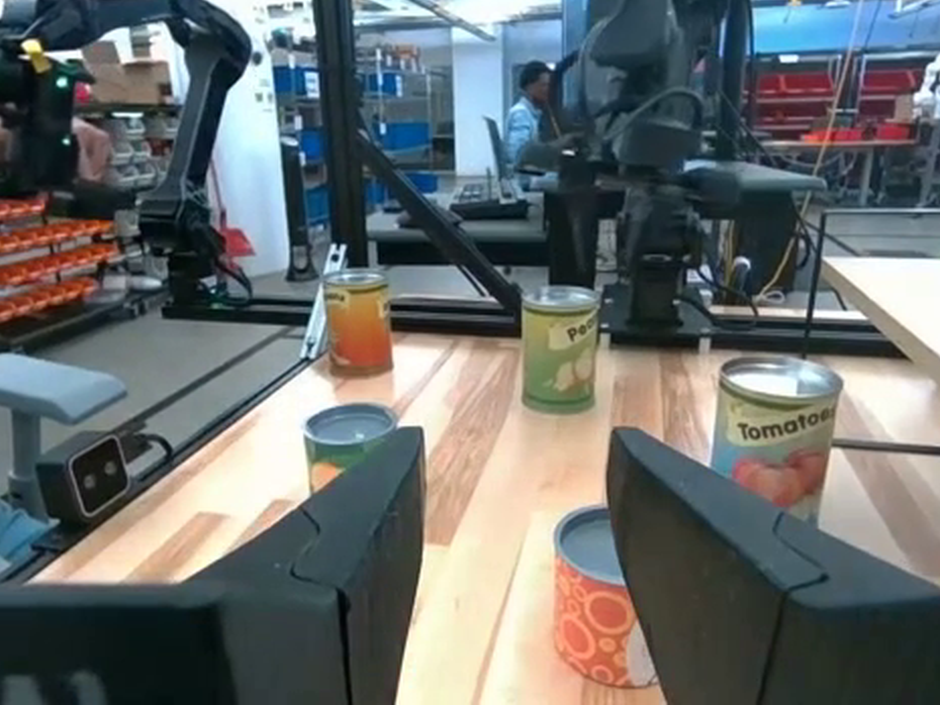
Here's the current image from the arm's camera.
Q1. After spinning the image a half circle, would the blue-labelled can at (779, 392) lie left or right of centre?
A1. left

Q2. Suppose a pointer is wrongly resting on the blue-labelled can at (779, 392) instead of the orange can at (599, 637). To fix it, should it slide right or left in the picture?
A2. left

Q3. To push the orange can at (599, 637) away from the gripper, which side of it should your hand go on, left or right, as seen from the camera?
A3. left

